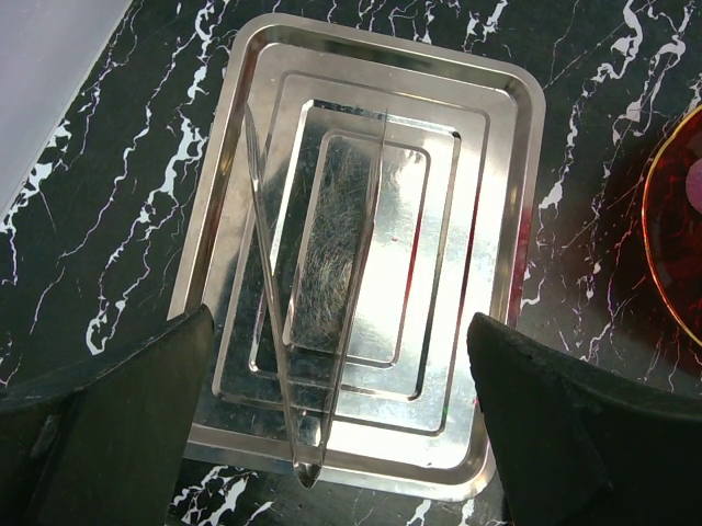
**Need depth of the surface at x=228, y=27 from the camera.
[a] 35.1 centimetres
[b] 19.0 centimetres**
a

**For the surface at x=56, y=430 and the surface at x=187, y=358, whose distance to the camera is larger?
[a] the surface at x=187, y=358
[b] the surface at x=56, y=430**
a

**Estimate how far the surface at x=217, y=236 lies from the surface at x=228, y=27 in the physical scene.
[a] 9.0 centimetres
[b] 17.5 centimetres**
b

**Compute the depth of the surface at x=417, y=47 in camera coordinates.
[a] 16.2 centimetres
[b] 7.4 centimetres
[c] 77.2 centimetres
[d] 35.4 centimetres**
d

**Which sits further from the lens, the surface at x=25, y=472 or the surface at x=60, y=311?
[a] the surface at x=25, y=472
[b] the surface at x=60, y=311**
b

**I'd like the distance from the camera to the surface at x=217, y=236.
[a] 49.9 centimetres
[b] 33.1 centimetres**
b

